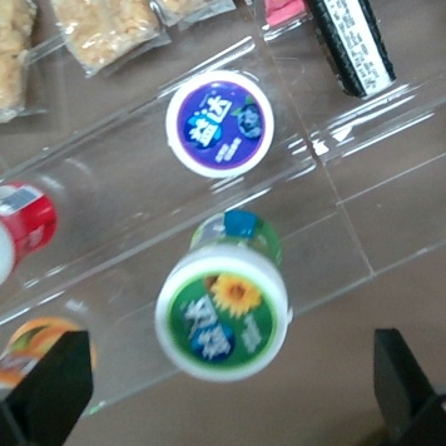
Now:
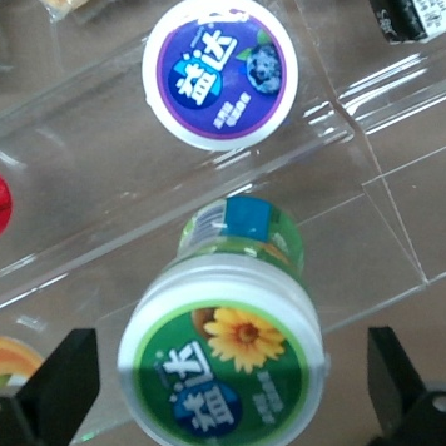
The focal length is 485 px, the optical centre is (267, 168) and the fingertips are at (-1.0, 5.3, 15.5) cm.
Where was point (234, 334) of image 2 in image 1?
[229, 293]
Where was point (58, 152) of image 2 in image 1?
[92, 179]
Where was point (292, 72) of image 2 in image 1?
[269, 122]
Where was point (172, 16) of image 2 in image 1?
[186, 86]
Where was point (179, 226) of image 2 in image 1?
[189, 233]
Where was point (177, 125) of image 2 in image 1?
[189, 160]
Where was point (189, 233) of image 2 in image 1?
[198, 236]
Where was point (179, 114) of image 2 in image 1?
[191, 152]
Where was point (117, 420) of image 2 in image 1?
[139, 385]
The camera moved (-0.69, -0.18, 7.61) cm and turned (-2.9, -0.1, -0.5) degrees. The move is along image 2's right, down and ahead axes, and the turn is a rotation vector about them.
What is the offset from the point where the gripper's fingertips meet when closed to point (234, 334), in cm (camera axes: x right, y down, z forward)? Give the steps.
In image 1: (229, 293)
Lens distortion: small
Corrected for the turn = (229, 293) rotated by (2.9, 0.1, 0.5) degrees = (229, 267)
Disparity in y = 267 - 334 = -67 px
Pixels from centre = 267 - 168 = 99 px
Depth = (focal length × move down - pixels from centre × move ahead) / disparity = (485 × (-0.18) - 99 × 7.61) / (-67) = (-87.3 - 753.39) / (-67) = -840.69 / (-67) = 12.5 cm
Right of the camera = (x - centre x) × depth / focal length = (234 - 267) × 12.5 / 485 = -0.9 cm
Down from the camera = (y - centre y) × depth / focal length = (334 - 168) × 12.5 / 485 = 4.3 cm
Offset = (right, down, depth) - fingertips = (-0.9, 4.3, 12.5) - (-1.0, 5.3, 15.5) = (0.1, -1.0, -3.0) cm
Would closing now pinch that exact spot? maybe
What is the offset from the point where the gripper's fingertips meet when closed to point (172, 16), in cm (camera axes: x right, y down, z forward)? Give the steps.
In image 1: (186, 86)
Lens distortion: small
Corrected for the turn = (186, 86) rotated by (2.9, 0.1, 0.5) degrees = (187, 60)
Disparity in y = 60 - 16 = 44 px
Pixels from centre = 60 - 168 = -108 px
Depth = (focal length × move down - pixels from centre × move ahead) / disparity = (485 × (-0.18) - (-108) × 7.61) / 44 = (-87.3 - (-821.88)) / 44 = 734.58 / 44 = 16.7 cm
Right of the camera = (x - centre x) × depth / focal length = (172 - 267) × 16.7 / 485 = -3.3 cm
Down from the camera = (y - centre y) × depth / focal length = (16 - 168) × 16.7 / 485 = -5.2 cm
Offset = (right, down, depth) - fingertips = (-3.3, -5.2, 16.7) - (-1.0, 5.3, 15.5) = (-2.3, -10.5, 1.2) cm
Would closing now pinch that exact spot? no
